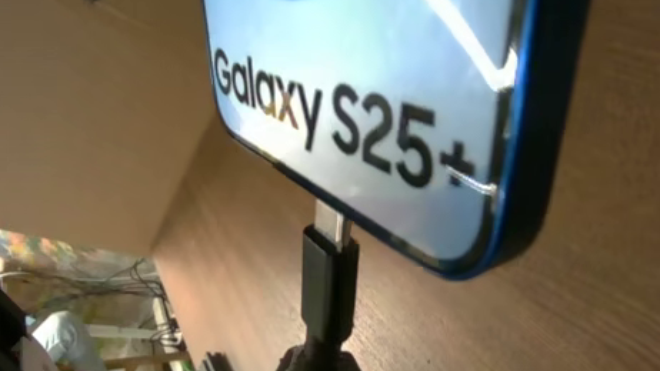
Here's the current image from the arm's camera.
I want the one farther from the camera, point (x=340, y=190) or the charger @ (x=330, y=283). Answer: The charger @ (x=330, y=283).
I want the one farther from the camera, point (x=583, y=161) or point (x=166, y=206). Answer: Point (x=166, y=206).
I want the one farther from the camera, point (x=120, y=343) or point (x=225, y=97). Answer: Point (x=120, y=343).
I want the one farther from the camera, point (x=250, y=323) or point (x=82, y=89). Answer: Point (x=82, y=89).
